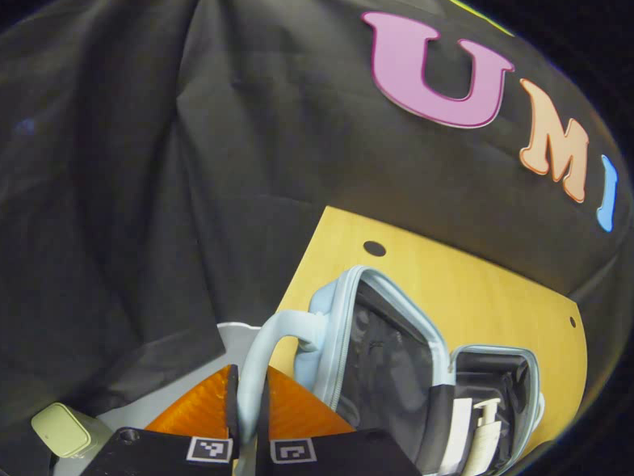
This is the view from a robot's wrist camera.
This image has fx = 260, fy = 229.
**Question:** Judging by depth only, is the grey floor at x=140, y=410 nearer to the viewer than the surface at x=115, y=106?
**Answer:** no

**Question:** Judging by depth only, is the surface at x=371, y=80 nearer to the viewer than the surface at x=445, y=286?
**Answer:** yes

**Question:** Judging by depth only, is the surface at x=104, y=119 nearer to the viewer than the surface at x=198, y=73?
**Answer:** yes

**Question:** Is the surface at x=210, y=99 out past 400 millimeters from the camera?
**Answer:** yes

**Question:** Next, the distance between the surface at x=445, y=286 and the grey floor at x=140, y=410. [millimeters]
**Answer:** About 1040 millimeters.

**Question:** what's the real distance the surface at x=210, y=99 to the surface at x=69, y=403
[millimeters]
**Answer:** I'd say 1039 millimeters.

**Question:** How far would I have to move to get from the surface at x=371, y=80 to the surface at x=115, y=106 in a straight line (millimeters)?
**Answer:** Just about 520 millimeters.

